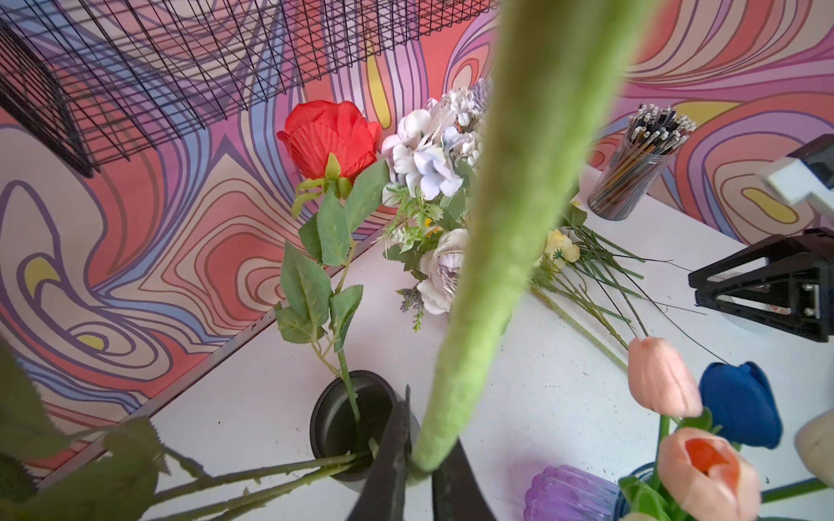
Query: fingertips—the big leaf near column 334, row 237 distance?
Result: approx. 136 millimeters
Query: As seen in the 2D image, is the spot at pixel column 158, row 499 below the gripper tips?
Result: yes
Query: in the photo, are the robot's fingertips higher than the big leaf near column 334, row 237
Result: no
